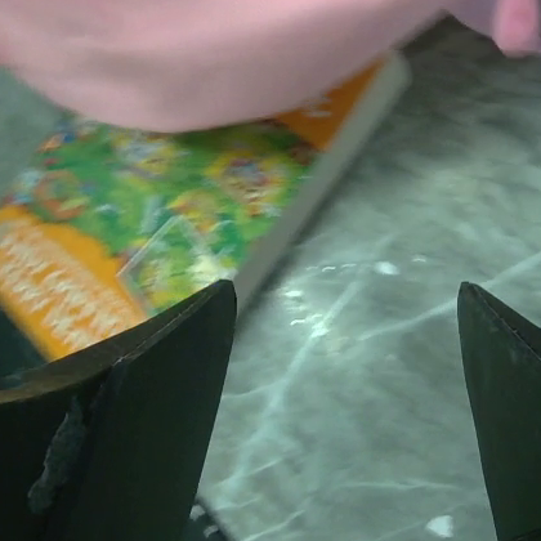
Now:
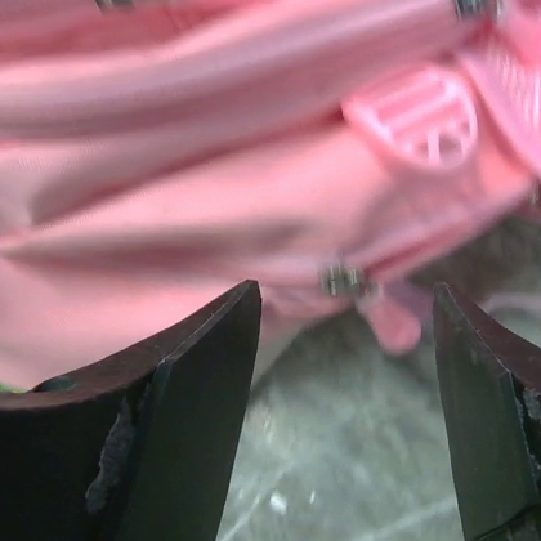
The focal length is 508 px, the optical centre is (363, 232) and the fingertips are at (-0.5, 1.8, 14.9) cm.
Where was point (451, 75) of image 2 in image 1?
out of view
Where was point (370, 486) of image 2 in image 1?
[477, 241]
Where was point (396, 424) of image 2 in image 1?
[499, 183]
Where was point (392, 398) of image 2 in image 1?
[494, 159]
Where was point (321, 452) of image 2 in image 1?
[424, 219]
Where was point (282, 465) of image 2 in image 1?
[386, 235]
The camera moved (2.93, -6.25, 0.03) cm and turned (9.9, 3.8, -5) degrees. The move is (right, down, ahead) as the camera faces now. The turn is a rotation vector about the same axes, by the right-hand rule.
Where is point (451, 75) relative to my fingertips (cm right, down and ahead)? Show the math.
In image 1: out of view, so can't triangulate
Depth by eye: about 16.3 cm
Right of the camera = (x - centre x) * depth / focal length = (451 - 363) * 16.3 / 508 = 2.8 cm
Down from the camera = (y - centre y) * depth / focal length = (75 - 232) * 16.3 / 508 = -5.0 cm
From the fingertips = (right, down, depth) - fingertips = (2.8, -5.0, 16.3) - (-0.5, 1.8, 14.9) = (3.3, -6.8, 1.4) cm
Between the fingers? no
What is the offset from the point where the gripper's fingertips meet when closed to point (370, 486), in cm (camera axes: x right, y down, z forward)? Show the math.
In image 1: (477, 241)
Lens distortion: small
With the camera's turn undone = (477, 241) rotated by (-9.9, -3.8, 5) degrees = (439, 338)
Shift in y = 338 - 486 = -148 px
Pixels from centre = 338 - 232 = 106 px
Depth = (focal length * move down - pixels from centre * move ahead) / shift = (508 * (-6.25) - 106 * 0.03) / (-148) = (-3175 - 3.18) / (-148) = -3178.18 / (-148) = 21.5 cm
Right of the camera = (x - centre x) * depth / focal length = (370 - 363) * 21.5 / 508 = 0.3 cm
Down from the camera = (y - centre y) * depth / focal length = (486 - 232) * 21.5 / 508 = 10.8 cm
From the fingertips = (right, down, depth) - fingertips = (0.3, 10.8, 21.5) - (-0.5, 1.8, 14.9) = (0.8, 9.0, 6.6) cm
Between the fingers? no
